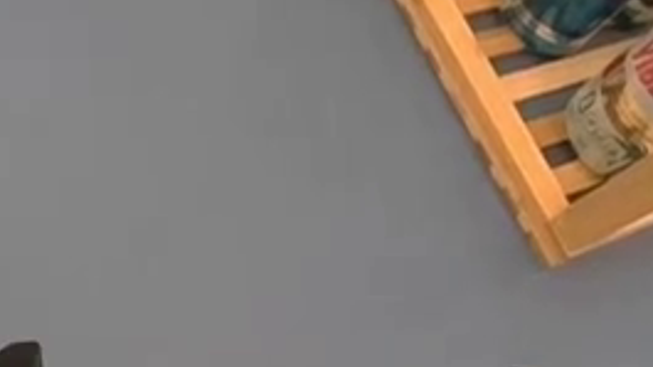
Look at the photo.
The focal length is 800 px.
<question>Compute the depth of the spot at [223, 289] in camera coordinates. Round it.</question>
<answer>About 0.32 m</answer>
<question>What's the depth to the spot at [8, 60]? Round it.</question>
<answer>About 0.33 m</answer>
<question>What is the depth value of the spot at [397, 57]? Round it.</question>
<answer>About 0.41 m</answer>
<question>between the spot at [442, 166] and the spot at [178, 321] which is further from camera</question>
<answer>The spot at [442, 166]</answer>
<question>Which sits closer to the camera, the spot at [457, 232] or the spot at [131, 343], in this frame?</question>
<answer>The spot at [131, 343]</answer>
<question>How far are the spot at [8, 60] and the spot at [131, 343] from each other? Round it.</question>
<answer>About 0.13 m</answer>
